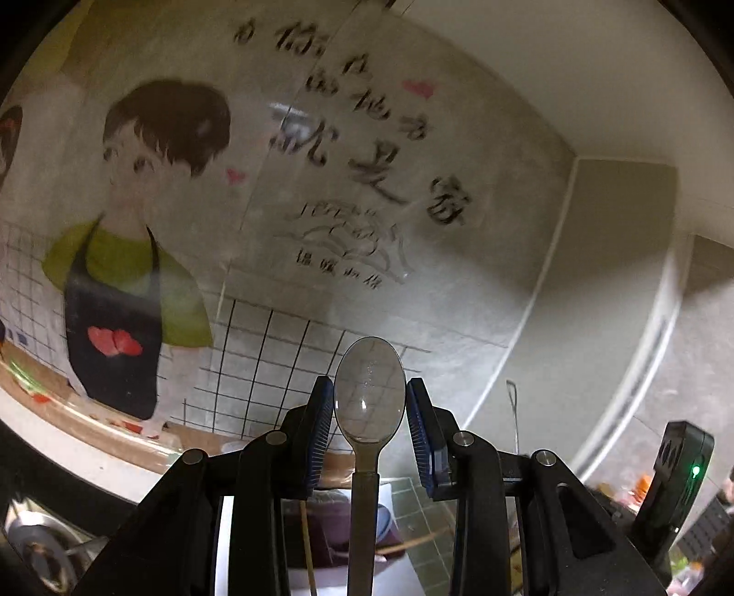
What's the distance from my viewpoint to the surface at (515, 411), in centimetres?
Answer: about 35.9 cm
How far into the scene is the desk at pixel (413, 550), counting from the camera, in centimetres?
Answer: about 32.9 cm
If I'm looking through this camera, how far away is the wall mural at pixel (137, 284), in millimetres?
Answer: about 223 mm
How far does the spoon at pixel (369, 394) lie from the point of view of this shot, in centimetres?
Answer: about 11.6 cm
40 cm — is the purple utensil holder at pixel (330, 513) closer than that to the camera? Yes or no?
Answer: yes
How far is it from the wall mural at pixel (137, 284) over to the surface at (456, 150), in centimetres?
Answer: about 37.8 cm
